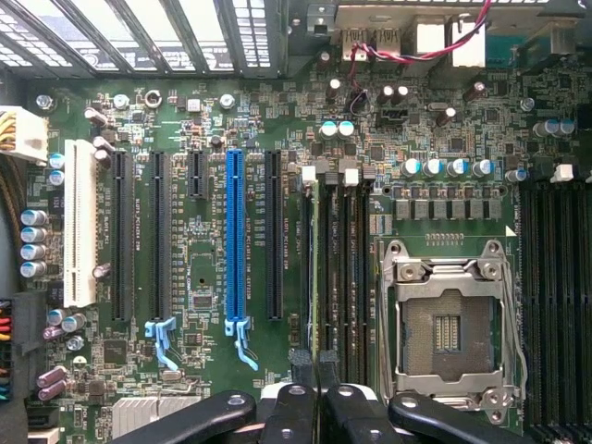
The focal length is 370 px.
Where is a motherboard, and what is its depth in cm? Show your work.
Position in the image: (239, 226)
Opposite edges: (30, 258), (523, 247)
Span in pixels = sqrt((523 - 30)^2 + (258 - 247)^2) = 493 px
Physical span ≈ 27.4 cm
Distance from the camera = focal length * physical span / span in pixels = 370 * 27.4 / 493 = 20.6 cm
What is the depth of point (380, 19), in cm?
18.3
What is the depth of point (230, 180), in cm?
19.5
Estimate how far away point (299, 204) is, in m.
0.205
